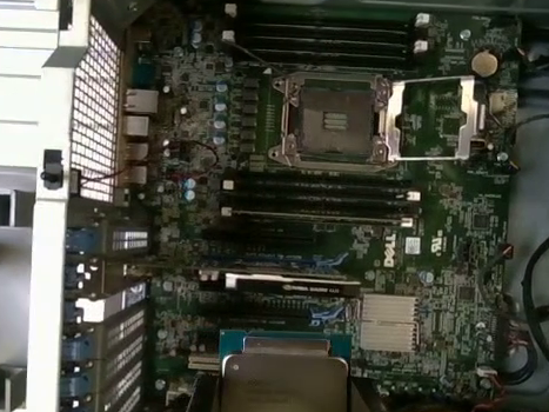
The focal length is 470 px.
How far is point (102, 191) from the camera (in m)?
0.32
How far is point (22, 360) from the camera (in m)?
0.40
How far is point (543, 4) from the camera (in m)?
0.35
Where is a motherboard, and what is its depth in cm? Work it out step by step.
Location: (330, 166)
Opposite edges: (137, 201), (506, 205)
Size in the image = √((506 - 137)² + (205 - 201)²) = 369 px
Actual size ≈ 29.7 cm
Distance from the camera = focal length · actual size / size in the image = 470 · 29.7 / 369 = 37.8 cm
